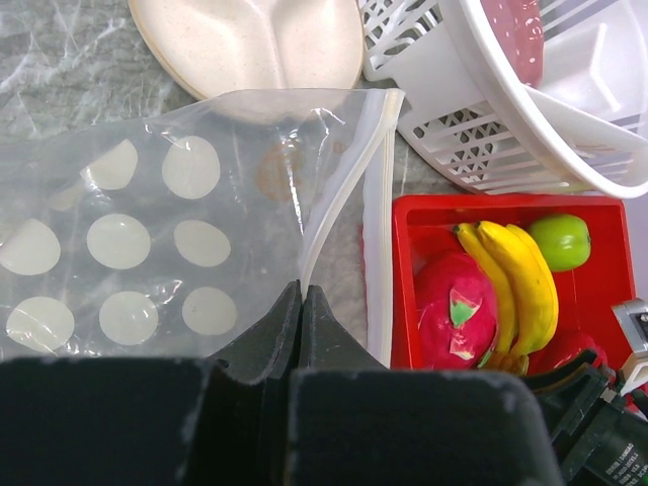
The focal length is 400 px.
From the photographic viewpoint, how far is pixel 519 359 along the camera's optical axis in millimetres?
435

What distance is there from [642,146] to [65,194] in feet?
1.780

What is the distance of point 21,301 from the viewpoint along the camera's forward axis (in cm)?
25.8

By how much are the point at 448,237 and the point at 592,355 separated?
185 mm

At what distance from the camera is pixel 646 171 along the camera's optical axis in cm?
41.2

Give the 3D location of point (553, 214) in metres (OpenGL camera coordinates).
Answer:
(0.295, 0.040, -0.503)

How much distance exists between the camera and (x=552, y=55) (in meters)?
0.539

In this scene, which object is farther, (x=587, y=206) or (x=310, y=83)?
(x=587, y=206)

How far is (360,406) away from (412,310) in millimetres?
312

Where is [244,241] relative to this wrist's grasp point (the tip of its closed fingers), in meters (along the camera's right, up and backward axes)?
(-0.060, 0.021, -0.188)

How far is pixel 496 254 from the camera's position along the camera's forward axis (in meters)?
0.435

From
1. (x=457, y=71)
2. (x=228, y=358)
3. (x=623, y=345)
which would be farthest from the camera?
(x=623, y=345)

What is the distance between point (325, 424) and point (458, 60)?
0.347 m

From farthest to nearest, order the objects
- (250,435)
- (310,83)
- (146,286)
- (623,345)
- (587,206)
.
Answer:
(623,345) > (587,206) > (310,83) > (146,286) > (250,435)

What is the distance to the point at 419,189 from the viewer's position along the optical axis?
455 mm

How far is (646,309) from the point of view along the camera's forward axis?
11.46 inches

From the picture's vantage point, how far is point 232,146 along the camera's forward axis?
1.081ft

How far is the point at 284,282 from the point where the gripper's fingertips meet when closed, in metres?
0.201

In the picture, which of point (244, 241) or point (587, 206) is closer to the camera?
point (244, 241)

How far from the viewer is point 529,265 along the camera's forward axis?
0.429 meters

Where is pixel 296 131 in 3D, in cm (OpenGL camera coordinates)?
(-2.2, 9.6, -33.3)

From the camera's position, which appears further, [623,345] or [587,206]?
[623,345]

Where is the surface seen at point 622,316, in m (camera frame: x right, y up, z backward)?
(0.228, -0.054, -0.298)

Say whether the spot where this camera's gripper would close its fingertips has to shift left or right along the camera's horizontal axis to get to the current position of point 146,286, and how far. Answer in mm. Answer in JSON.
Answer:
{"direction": "left", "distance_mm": 127}

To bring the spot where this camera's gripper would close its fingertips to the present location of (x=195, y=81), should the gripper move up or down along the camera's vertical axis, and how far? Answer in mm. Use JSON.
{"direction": "up", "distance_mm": 145}

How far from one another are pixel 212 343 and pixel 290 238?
0.354ft

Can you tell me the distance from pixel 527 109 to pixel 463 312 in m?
0.170
